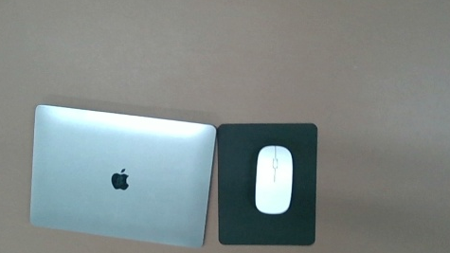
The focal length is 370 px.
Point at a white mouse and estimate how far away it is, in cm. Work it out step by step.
Location: (274, 166)
Opposite edges: (272, 214), (276, 145)
Size in the image = sqrt((276 - 272)^2 + (214 - 145)^2) = 69 px
Real size: about 11.4 cm
Depth = focal length * real size / size in the image = 370 * 11.4 / 69 = 61.1 cm
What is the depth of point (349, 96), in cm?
59.6
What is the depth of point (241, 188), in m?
0.621
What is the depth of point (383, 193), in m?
0.612
